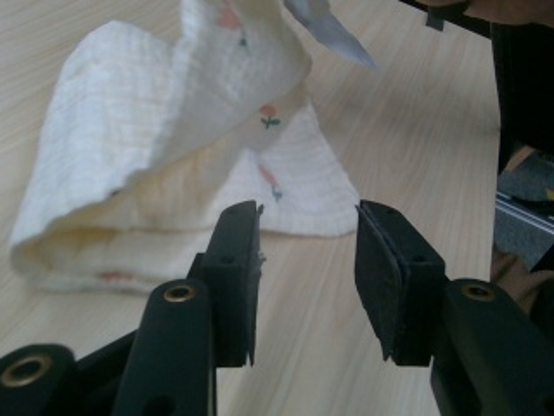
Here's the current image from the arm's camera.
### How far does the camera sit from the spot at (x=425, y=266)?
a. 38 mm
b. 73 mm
b

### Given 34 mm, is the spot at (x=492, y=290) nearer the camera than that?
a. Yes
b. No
b

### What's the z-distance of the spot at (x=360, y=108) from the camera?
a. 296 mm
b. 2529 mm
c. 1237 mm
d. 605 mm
a

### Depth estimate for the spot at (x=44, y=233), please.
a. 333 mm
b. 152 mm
b

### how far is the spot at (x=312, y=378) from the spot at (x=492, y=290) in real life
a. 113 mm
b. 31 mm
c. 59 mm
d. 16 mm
a

